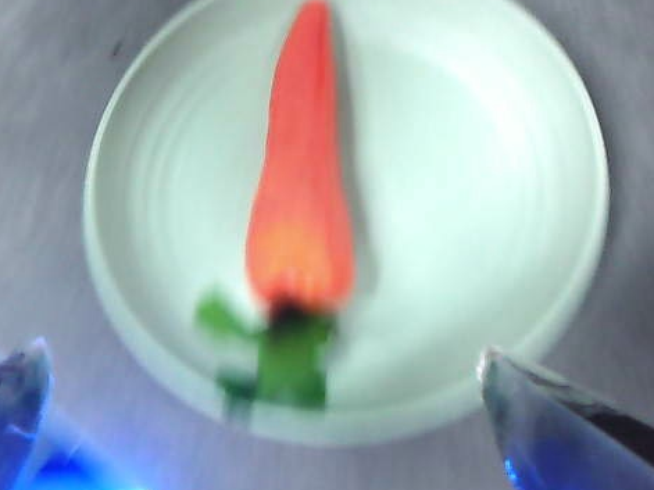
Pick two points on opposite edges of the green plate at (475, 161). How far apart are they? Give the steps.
Real span: about 20.0 cm
Edges: (85, 197), (607, 197)
Span in pixels = 607 - 85 = 522 px
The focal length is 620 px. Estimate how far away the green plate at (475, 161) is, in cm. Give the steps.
Distance = focal length * real span / span in pixels = 620 * 20.0 / 522 = 23.8 cm
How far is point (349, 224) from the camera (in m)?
0.244
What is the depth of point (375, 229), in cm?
25.9
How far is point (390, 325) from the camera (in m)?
0.250
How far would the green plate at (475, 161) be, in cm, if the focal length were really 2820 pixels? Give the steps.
Distance = focal length * real span / span in pixels = 2820 * 20.0 / 522 = 108.0 cm
